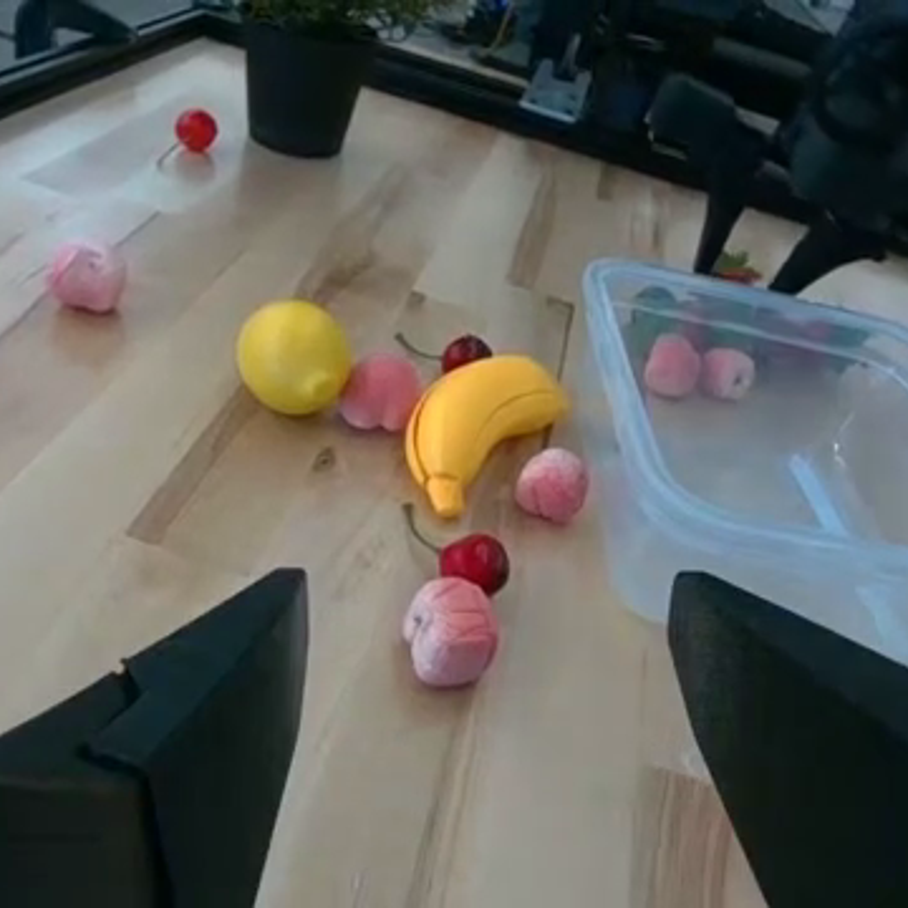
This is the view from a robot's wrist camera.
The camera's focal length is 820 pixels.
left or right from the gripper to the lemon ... left
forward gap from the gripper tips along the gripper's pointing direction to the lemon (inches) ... 10.9
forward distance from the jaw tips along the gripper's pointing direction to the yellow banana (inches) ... 10.7
